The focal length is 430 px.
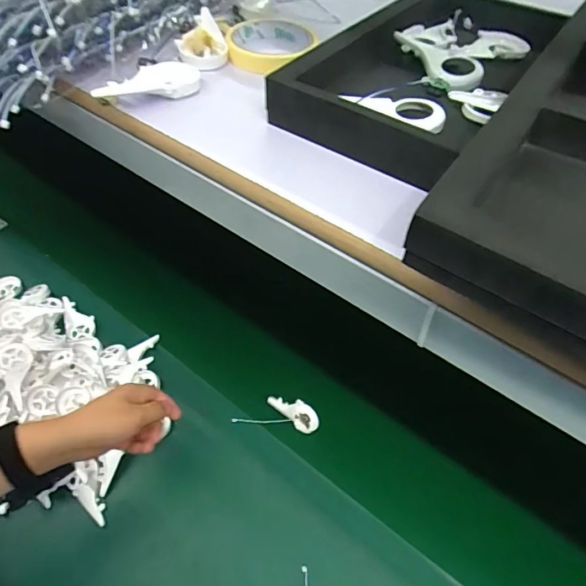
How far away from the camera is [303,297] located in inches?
30.77

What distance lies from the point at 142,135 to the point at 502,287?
0.297 meters

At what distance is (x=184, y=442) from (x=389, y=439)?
32.3cm

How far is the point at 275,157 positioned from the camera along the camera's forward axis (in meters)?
0.367

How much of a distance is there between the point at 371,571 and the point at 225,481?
22.1 cm

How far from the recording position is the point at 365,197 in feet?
1.095

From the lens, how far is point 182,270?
34.03 inches

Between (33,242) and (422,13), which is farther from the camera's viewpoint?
(33,242)

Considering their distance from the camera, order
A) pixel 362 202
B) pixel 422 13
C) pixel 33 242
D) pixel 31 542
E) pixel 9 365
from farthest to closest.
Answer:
pixel 33 242 > pixel 9 365 > pixel 31 542 > pixel 422 13 > pixel 362 202

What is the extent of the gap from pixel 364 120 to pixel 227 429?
500 millimetres

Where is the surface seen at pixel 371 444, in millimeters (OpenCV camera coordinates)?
(128, 247, 694)

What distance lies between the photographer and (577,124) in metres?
0.229

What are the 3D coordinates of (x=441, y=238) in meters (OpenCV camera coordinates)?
(0.063, -0.023, 0.182)

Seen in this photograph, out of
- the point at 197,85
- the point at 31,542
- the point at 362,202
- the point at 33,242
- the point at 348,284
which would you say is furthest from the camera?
the point at 33,242

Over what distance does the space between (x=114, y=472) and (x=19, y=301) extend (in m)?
0.356

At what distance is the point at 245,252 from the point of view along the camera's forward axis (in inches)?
30.42

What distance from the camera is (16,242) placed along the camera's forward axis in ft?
2.893

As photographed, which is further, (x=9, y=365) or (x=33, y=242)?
(x=33, y=242)

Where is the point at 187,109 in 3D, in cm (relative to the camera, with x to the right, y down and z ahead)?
(-9.1, -15.7, 36.5)

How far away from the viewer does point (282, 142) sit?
35.0cm

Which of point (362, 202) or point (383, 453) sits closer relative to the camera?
point (362, 202)

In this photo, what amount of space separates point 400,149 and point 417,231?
123 mm
